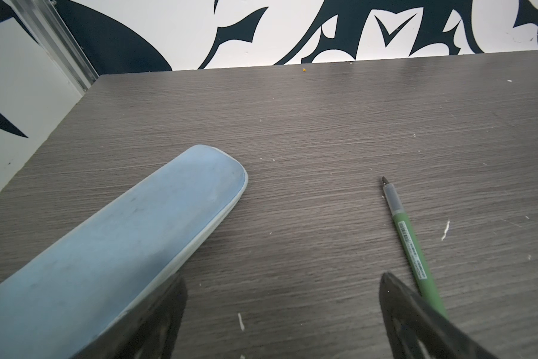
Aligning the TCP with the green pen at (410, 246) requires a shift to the right.
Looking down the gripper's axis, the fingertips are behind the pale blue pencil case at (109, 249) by 3.4 cm.
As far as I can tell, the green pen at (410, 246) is 16.4 cm from the camera.
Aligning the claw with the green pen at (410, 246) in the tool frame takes 10.9 cm right and 3.7 cm down.
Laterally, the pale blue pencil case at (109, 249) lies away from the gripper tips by 11.0 cm left.
